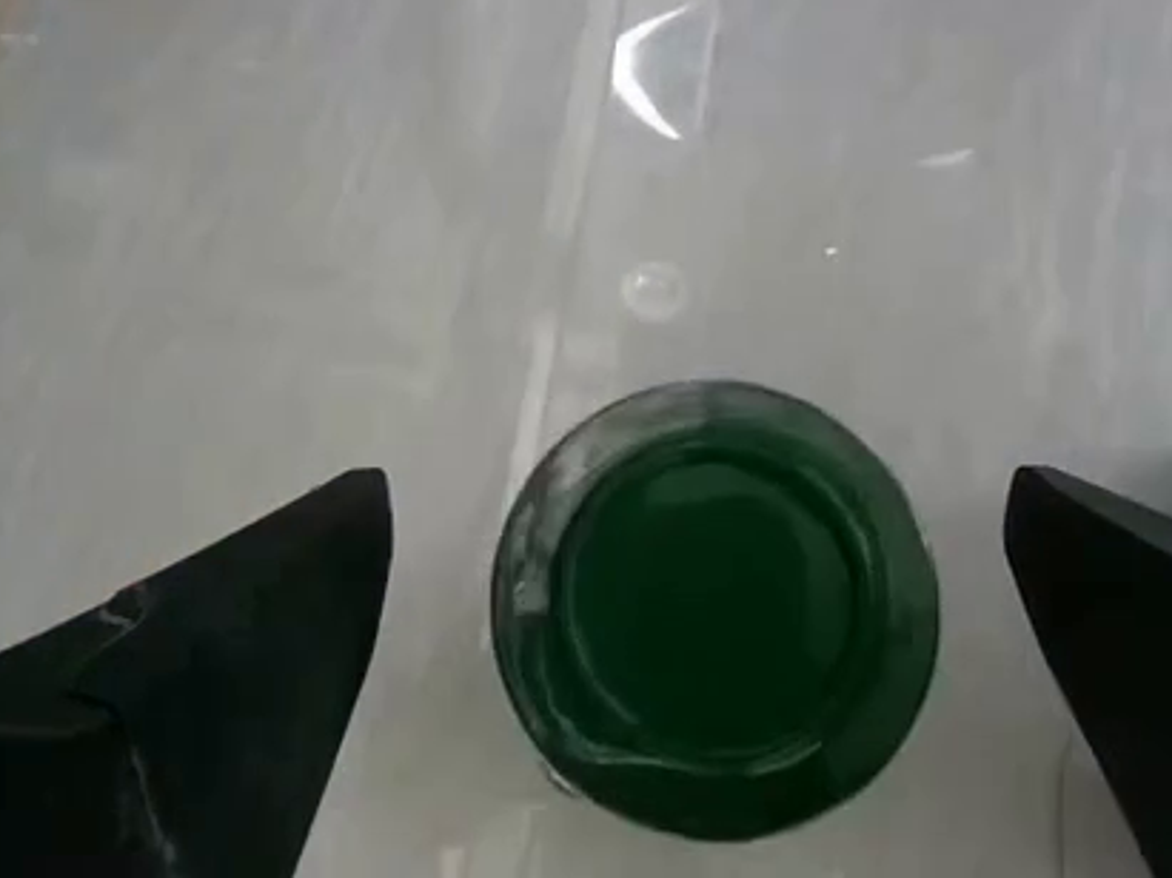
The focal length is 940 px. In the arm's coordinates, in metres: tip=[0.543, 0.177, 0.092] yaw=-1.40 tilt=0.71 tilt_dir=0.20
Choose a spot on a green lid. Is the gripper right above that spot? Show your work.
Green lid: pixel (711, 568)
Spot straight below the gripper: (723, 524)
Offset right in the image ≈ -0.002 m
Offset up in the image ≈ -0.007 m
Image right, in the arm's axes = (cos(yaw), sin(yaw)) = (cos(-1.40), sin(-1.40)) = (0.170, -0.985)
Image up, in the arm's axes = (-sin(yaw), cos(yaw)) = (0.985, 0.170)
Move = offset right * image right + offset up * image up = -0.002 * (0.170, -0.985) + (-0.007) * (0.985, 0.170) = (-0.007, 0.001) m
Target = tip + move = (0.543, 0.177) + (-0.007, 0.001) = (0.536, 0.178) m
Length of the move = sqrt((-0.007)^2 + 0.001^2) = 0.007 m
Lined up (within 0.02 m)? 0.007 < 0.02, so yes
